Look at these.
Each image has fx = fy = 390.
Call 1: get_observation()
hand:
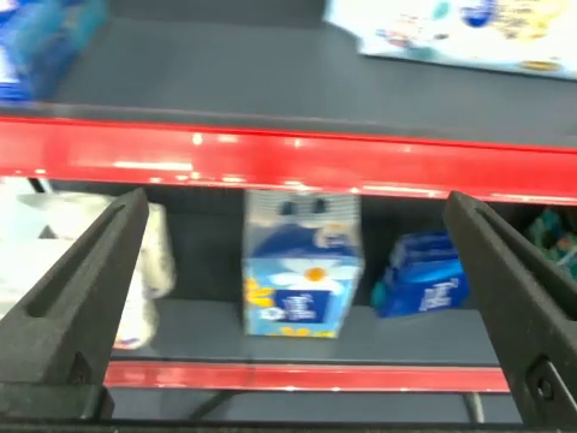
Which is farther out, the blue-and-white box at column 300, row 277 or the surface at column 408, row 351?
the surface at column 408, row 351
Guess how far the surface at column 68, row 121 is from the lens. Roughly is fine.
~10 inches
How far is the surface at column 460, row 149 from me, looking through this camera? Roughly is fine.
~11 inches
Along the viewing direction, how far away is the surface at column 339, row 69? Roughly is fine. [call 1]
~13 inches
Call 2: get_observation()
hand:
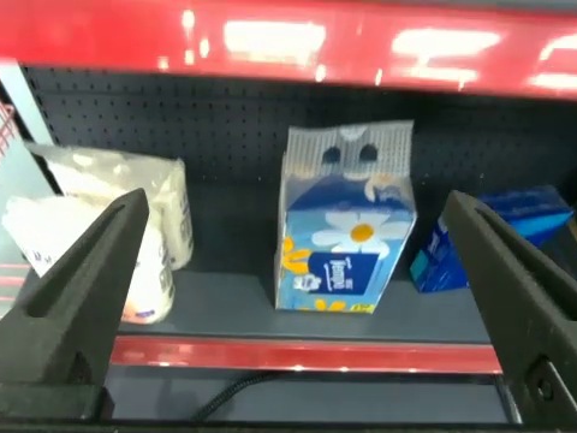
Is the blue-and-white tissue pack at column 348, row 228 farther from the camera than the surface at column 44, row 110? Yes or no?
no
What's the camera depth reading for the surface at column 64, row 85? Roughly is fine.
~22 inches
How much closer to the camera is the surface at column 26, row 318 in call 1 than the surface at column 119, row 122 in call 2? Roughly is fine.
21 inches
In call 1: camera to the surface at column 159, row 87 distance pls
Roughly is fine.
~11 inches
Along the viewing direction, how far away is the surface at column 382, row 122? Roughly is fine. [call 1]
~11 inches
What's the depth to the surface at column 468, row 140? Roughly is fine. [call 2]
~25 inches
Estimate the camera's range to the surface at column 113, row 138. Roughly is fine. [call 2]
~25 inches
